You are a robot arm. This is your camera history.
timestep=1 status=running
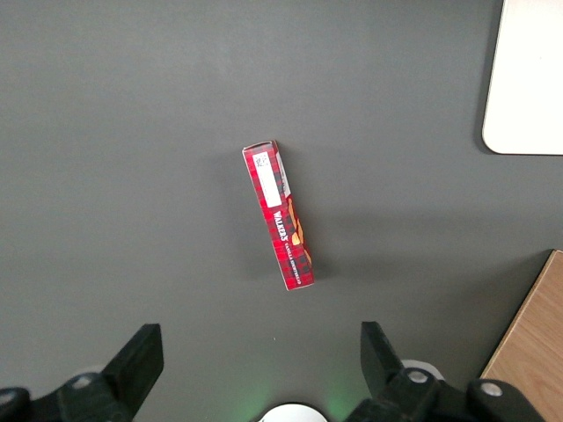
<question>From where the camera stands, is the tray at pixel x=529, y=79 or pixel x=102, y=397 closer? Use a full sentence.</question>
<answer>Between pixel x=102, y=397 and the tray at pixel x=529, y=79, the nearer to the camera turns out to be pixel x=102, y=397.</answer>
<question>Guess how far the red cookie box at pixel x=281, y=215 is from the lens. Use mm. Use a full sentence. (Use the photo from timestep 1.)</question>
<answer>From where the picture was taken, the red cookie box at pixel x=281, y=215 is about 462 millimetres away.</answer>
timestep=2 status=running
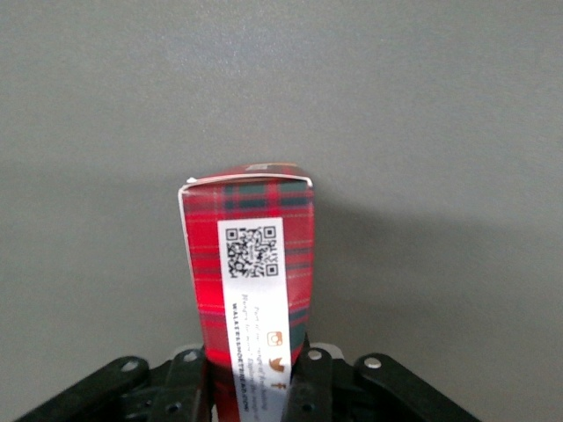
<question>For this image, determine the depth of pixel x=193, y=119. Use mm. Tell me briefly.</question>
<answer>The camera sees pixel x=193, y=119 at a depth of 196 millimetres.</answer>
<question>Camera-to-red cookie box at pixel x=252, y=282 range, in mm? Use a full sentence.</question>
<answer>From the lens, the red cookie box at pixel x=252, y=282 is about 104 millimetres away.</answer>
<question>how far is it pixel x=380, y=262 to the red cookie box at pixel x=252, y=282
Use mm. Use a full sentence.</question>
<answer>Pixel x=380, y=262 and the red cookie box at pixel x=252, y=282 are 126 millimetres apart.</answer>
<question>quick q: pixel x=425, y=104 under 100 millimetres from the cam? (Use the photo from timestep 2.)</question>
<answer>no</answer>
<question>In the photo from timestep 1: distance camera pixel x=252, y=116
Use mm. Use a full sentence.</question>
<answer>From where the picture was taken, pixel x=252, y=116 is about 532 millimetres away.</answer>
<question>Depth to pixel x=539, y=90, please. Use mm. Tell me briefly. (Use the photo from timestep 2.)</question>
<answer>Pixel x=539, y=90 appears at a camera distance of 188 millimetres.</answer>
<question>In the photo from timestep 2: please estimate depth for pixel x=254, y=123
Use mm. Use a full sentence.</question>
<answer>Judging by eye, pixel x=254, y=123 is 195 millimetres from the camera.</answer>
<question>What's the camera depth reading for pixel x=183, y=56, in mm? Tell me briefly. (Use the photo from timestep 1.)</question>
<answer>The camera is separated from pixel x=183, y=56 by 512 millimetres.</answer>
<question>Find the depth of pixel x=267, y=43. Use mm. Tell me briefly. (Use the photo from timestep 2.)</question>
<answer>Pixel x=267, y=43 lies at roughly 187 millimetres from the camera.</answer>
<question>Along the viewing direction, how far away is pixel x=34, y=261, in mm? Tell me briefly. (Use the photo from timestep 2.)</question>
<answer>From the lens, pixel x=34, y=261 is about 217 millimetres away.</answer>
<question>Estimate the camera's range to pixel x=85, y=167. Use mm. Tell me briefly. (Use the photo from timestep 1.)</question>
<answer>The picture puts pixel x=85, y=167 at a depth of 565 millimetres.</answer>
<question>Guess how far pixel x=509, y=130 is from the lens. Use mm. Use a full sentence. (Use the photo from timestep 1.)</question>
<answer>Judging by eye, pixel x=509, y=130 is 514 millimetres from the camera.</answer>
